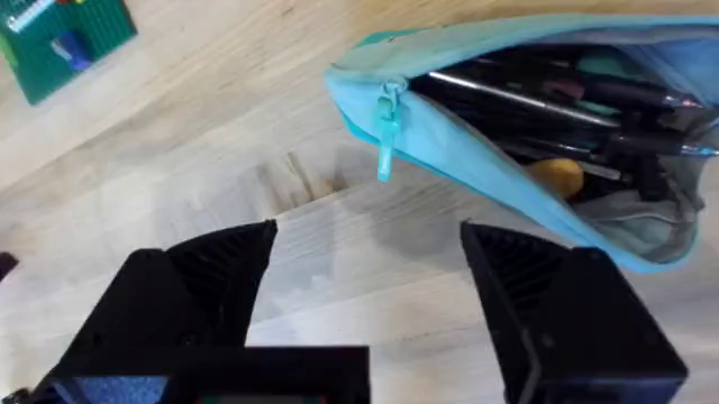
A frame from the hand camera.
Input: what depth is the light-blue bag at column 472, row 146 at
Output: 8.2 inches
Input: what depth is the point at column 73, row 257 at
Output: 17.9 inches
Input: what depth is the point at column 218, row 53 at
Output: 13.6 inches
Input: what depth is the point at column 249, row 140 at
Output: 14.0 inches
Input: what depth is the point at column 675, row 269 at
Output: 10.9 inches
Input: what depth is the point at column 249, row 221 at
Output: 14.7 inches
